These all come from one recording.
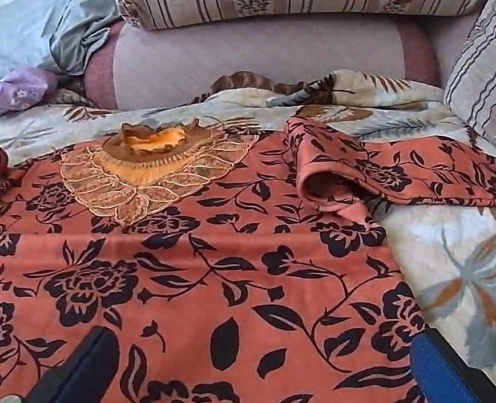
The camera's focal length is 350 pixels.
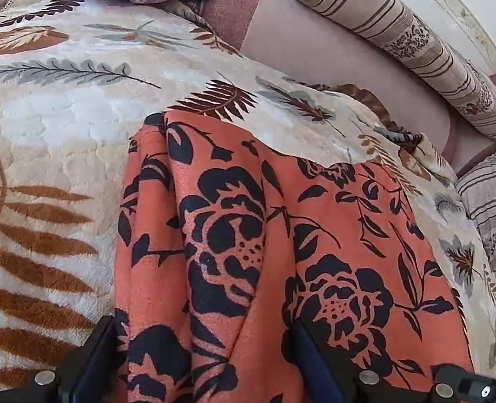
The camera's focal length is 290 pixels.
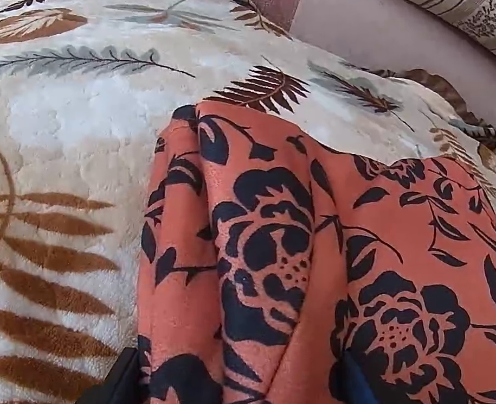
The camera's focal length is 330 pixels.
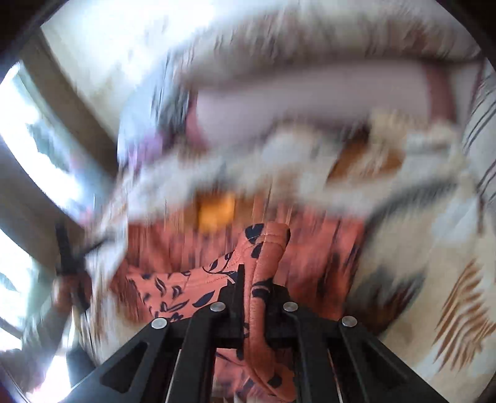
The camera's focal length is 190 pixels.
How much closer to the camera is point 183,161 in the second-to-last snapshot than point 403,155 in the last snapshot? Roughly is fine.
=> 0.12 m
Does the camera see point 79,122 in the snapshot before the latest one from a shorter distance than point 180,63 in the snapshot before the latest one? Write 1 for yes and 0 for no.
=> 1
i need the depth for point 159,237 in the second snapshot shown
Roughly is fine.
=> 0.10 m
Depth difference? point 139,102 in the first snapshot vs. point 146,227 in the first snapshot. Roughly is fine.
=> 0.38 m
